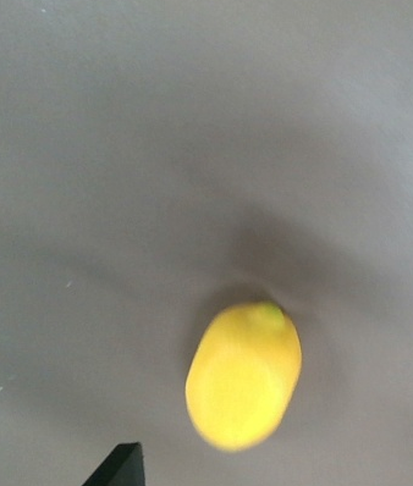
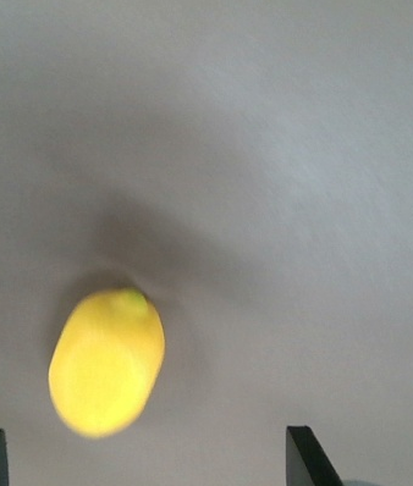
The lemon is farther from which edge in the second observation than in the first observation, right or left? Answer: right
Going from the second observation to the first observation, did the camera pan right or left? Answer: left
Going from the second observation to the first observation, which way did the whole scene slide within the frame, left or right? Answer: right
